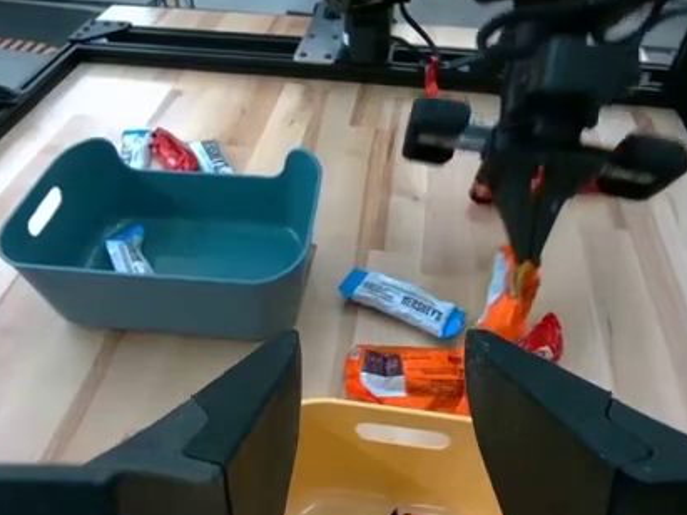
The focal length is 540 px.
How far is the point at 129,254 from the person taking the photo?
0.411 metres

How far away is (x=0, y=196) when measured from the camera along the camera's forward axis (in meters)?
0.493

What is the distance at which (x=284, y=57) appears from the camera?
2.149ft

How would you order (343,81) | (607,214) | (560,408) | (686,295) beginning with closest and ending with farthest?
1. (560,408)
2. (686,295)
3. (607,214)
4. (343,81)

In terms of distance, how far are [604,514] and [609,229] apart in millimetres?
461

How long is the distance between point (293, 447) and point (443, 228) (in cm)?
39.3

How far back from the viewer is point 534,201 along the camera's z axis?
1.189ft

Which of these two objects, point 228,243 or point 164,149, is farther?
point 164,149

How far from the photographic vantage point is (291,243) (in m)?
0.445

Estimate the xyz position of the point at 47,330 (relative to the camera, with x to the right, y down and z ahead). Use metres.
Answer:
(-0.215, 0.053, 0.389)

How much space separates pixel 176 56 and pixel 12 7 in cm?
293.1

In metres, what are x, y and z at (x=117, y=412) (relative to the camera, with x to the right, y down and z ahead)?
(-0.145, 0.099, 0.345)

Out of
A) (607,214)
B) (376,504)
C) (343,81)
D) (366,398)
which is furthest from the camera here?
(343,81)

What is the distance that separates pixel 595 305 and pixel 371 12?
0.401m

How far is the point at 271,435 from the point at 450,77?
2.013 ft

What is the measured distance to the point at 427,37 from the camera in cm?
65.5

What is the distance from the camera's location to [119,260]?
40.6 centimetres

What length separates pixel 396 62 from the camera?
649 mm

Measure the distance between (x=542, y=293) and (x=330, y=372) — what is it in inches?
7.00

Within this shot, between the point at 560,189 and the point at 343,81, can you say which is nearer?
the point at 560,189

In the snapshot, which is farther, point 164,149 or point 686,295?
point 164,149

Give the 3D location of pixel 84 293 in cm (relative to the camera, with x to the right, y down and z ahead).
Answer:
(-16.6, 2.3, 34.3)

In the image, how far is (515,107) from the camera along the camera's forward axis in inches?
14.08
